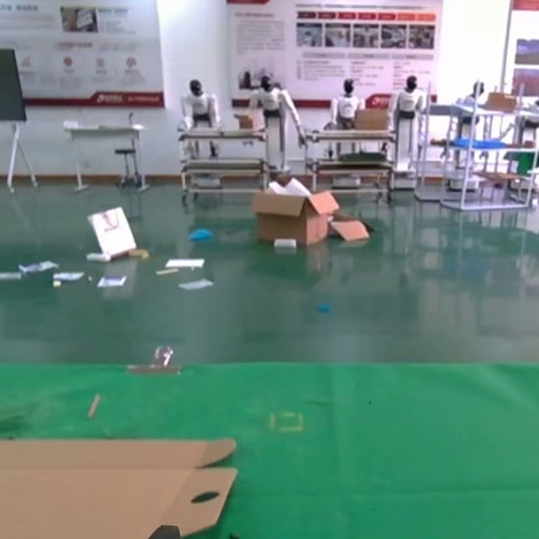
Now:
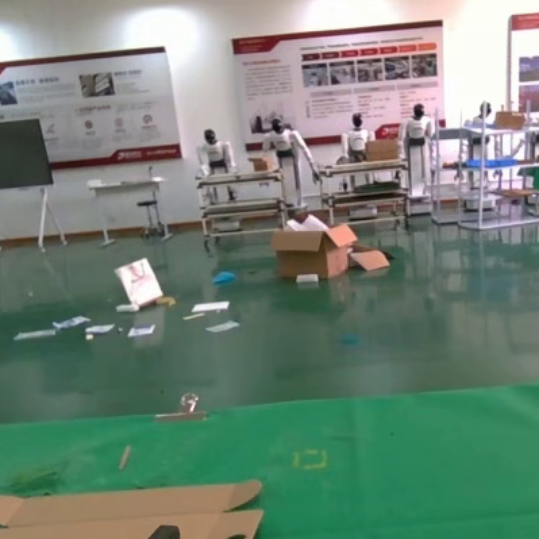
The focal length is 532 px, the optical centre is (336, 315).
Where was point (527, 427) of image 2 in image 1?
[504, 405]
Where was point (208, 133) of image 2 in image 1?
[194, 83]
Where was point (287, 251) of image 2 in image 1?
[266, 214]
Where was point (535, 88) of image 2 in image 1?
[530, 72]
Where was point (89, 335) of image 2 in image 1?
[57, 282]
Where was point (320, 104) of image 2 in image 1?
[313, 66]
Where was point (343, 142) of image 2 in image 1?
[333, 107]
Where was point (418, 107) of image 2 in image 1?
[411, 79]
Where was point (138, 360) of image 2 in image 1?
[106, 311]
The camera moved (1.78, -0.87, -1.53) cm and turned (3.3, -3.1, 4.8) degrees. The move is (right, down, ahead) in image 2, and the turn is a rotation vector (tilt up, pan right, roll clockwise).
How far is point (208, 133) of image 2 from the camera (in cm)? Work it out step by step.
Same point in image 1: (194, 83)
Lens distortion: small
Corrected for the turn = (194, 83) rotated by (-3.3, 3.1, -4.8) degrees = (210, 132)
Parallax in x = 210 - 208 = 2 px, too small to triangulate
Depth by eye ≈ 655.7 cm
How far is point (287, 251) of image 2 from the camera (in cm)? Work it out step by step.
Same point in image 1: (266, 214)
Lens distortion: small
Corrected for the turn = (266, 214) rotated by (-3.3, 3.1, -4.8) degrees = (289, 251)
Parallax in x = 289 - 287 = 2 px, too small to triangulate
Depth by eye ≈ 438.3 cm
